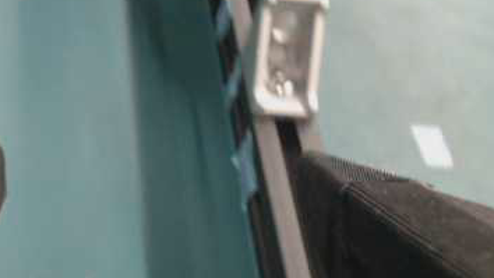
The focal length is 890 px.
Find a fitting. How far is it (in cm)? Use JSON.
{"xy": [288, 52], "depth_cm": 26.8}
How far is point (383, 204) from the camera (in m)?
0.123
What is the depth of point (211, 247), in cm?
26.7
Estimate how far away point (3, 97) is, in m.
0.296
